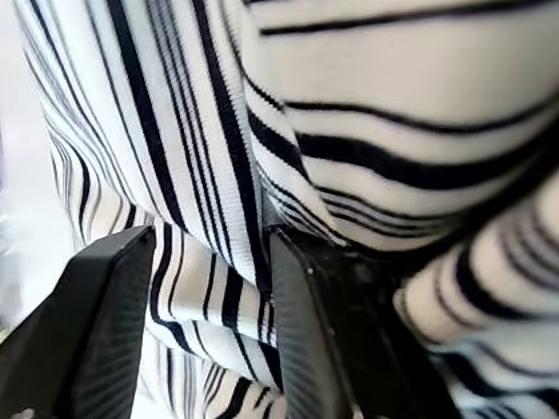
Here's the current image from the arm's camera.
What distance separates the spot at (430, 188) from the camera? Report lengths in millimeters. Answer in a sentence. From where the picture was taken, the spot at (430, 188) is about 64 mm away.
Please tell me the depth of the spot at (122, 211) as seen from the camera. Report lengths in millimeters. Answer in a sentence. The distance between the lens and the spot at (122, 211) is 128 mm.
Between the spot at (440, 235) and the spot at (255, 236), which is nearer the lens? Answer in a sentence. Between the spot at (255, 236) and the spot at (440, 235), the one that comes first in depth is the spot at (440, 235).
